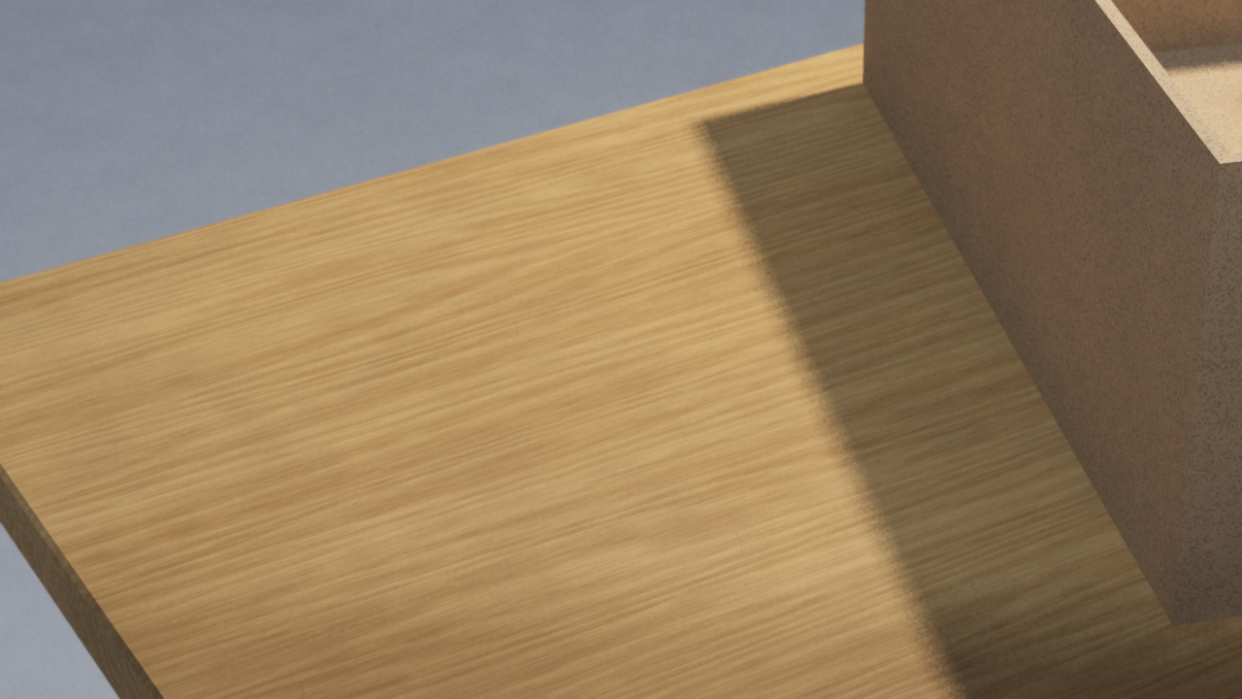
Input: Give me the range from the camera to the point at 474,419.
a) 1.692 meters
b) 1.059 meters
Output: b)
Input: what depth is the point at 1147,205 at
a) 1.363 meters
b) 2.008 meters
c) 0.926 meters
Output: c)
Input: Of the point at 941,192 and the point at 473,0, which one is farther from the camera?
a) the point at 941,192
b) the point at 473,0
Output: b)
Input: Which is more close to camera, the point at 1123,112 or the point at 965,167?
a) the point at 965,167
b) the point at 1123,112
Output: b)
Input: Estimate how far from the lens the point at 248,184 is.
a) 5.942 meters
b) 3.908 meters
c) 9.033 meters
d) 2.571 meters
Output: d)
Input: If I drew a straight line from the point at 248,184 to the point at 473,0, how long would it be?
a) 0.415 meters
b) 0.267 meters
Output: a)
